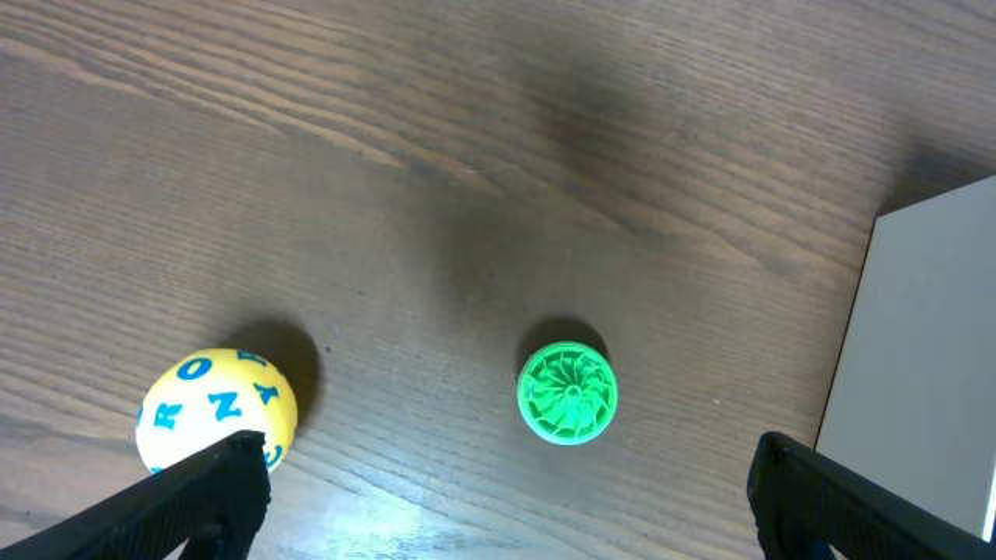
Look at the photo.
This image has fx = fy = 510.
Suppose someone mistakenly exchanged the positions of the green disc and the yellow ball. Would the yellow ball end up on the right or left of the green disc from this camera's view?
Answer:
right
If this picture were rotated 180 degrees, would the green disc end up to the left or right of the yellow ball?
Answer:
left
